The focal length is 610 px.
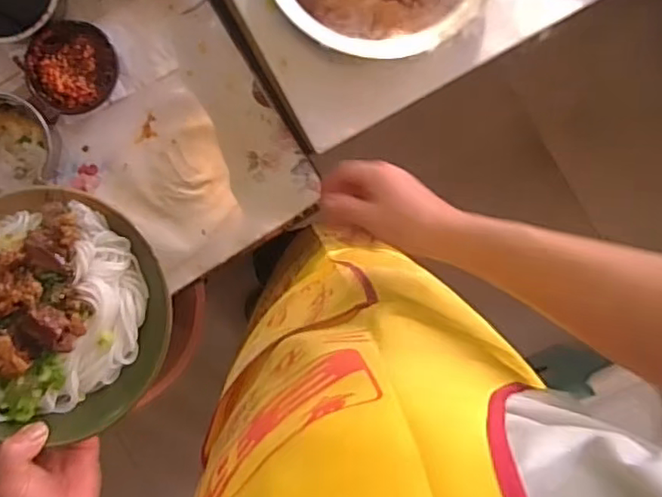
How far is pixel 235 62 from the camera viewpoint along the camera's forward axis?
0.725 m

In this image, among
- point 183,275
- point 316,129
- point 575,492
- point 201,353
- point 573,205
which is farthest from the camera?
point 573,205

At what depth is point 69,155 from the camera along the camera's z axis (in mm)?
719

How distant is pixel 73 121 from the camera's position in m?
0.708

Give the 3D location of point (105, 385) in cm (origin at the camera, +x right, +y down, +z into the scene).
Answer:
(-18.4, 10.9, 48.8)

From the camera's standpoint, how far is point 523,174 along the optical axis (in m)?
1.546

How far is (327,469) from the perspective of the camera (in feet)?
1.188

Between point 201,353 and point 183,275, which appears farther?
point 201,353

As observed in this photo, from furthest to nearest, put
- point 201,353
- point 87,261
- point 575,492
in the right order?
point 201,353 → point 87,261 → point 575,492

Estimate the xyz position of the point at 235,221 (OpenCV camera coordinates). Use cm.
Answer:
(-12.2, -3.5, 75.3)

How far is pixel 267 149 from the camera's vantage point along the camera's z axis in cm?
74.4

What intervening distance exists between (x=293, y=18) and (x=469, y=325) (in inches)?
13.90

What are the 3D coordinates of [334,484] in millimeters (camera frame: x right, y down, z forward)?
(-2, 122, 347)

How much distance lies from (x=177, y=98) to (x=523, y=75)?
3.275 ft

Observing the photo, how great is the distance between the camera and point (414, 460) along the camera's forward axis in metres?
0.337

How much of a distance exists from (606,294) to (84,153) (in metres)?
0.580

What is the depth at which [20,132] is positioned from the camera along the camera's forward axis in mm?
701

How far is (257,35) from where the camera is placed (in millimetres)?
665

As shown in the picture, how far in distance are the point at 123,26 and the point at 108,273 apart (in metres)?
0.384

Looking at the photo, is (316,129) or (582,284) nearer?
(582,284)

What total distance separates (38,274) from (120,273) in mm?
64

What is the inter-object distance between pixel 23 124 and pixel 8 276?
0.337 metres
